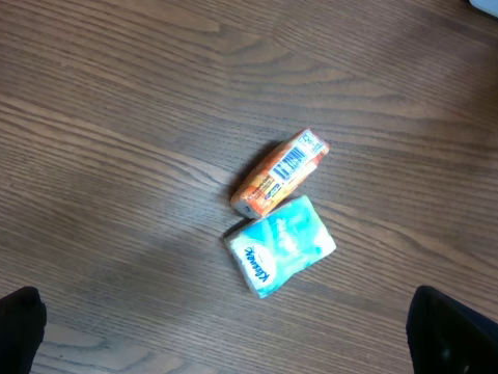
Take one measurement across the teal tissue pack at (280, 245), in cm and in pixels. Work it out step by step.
Actual span ≈ 7.4 cm
Opposite edges: (241, 269), (321, 222)
Span in pixels = √((321 − 241)² + (269 − 222)²) = 93 px
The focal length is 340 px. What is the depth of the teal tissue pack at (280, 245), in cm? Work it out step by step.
Distance = focal length × actual span ÷ span in pixels = 340 × 7.4 ÷ 93 = 27.1 cm
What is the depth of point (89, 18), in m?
0.285
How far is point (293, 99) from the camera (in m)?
0.303
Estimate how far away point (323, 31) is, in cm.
31.2
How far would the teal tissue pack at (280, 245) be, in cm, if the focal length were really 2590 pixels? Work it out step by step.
Distance = focal length × actual span ÷ span in pixels = 2590 × 7.4 ÷ 93 = 206.1 cm
